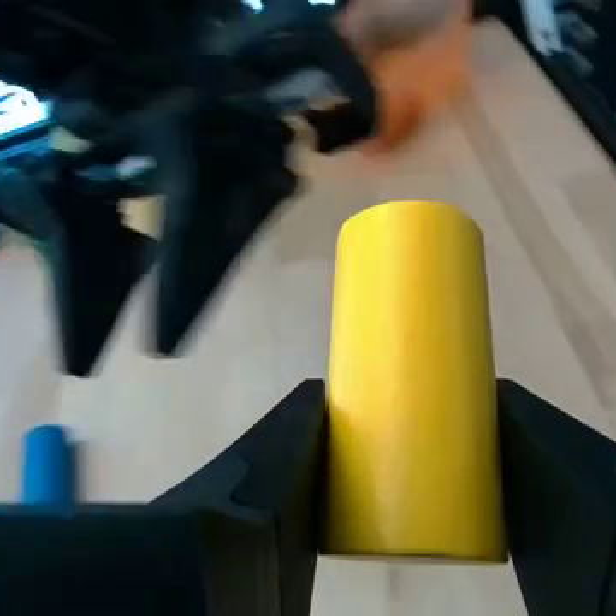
<question>After rotating the image 360 degrees, does the blue cylinder at <48, 488> appear to the left of the yellow cylinder at <413, 435>?</question>
<answer>yes</answer>
<question>Suppose a calibration error shifted a marker from the yellow cylinder at <413, 435> to the blue cylinder at <48, 488>. In which direction is the shift, right or left?</question>
<answer>left</answer>
<question>Starting at the camera, which would the arm touch after the shorter straight move, the blue cylinder at <48, 488> or the yellow cylinder at <413, 435>?</question>
<answer>the yellow cylinder</answer>
<question>Pulled directly away from the camera, would the blue cylinder at <48, 488> lead the way ahead of the yellow cylinder at <413, 435>?</question>
<answer>yes</answer>
